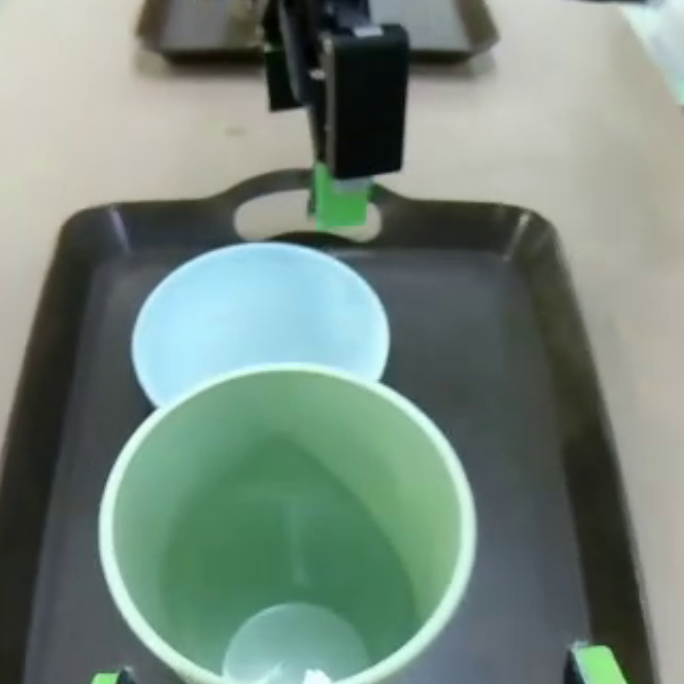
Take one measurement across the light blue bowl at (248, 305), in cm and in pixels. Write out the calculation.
Actual size: about 11.2 cm
Edges: (136, 332), (379, 304)
Apparent size = sqrt((379 - 136)^2 + (332 - 304)^2) = 245 px
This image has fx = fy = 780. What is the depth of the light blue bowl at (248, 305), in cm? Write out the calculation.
Depth = focal length * actual size / apparent size = 780 * 11.2 / 245 = 35.7 cm
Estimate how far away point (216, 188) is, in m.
0.48
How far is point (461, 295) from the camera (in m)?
0.43
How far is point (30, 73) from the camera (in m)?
0.57
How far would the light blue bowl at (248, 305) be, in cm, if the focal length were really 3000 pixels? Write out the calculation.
Depth = focal length * actual size / apparent size = 3000 * 11.2 / 245 = 137.1 cm
